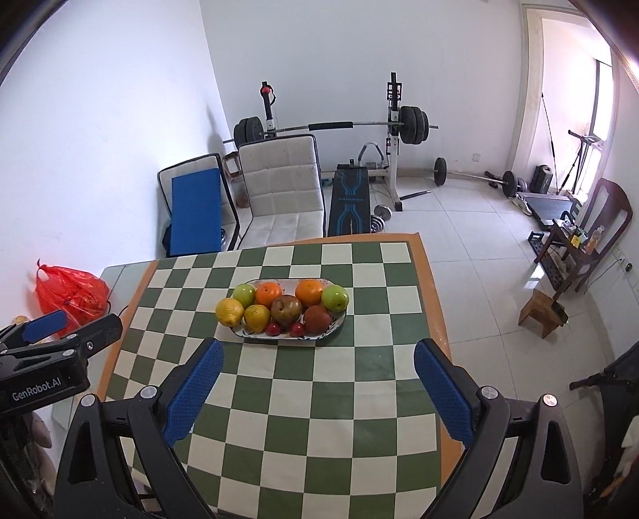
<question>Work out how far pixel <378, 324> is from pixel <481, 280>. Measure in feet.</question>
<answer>approximately 4.3 ft</answer>
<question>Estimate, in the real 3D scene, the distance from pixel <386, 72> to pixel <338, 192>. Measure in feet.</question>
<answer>approximately 4.0 ft</answer>
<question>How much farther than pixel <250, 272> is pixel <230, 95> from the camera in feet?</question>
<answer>approximately 3.5 ft</answer>
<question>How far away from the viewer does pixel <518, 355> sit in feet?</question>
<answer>approximately 3.3 ft</answer>
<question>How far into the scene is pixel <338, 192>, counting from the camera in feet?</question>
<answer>approximately 6.0 ft</answer>
